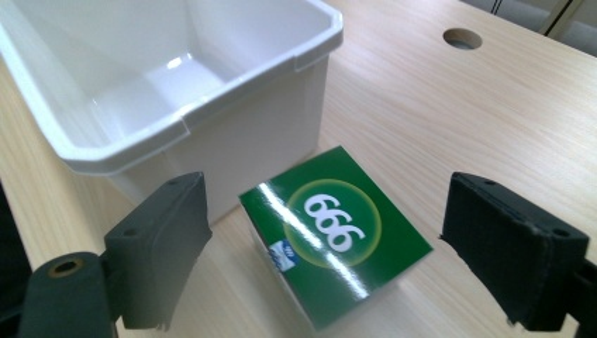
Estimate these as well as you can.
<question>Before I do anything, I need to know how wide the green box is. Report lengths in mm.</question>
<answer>74 mm</answer>
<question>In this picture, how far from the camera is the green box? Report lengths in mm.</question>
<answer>165 mm</answer>
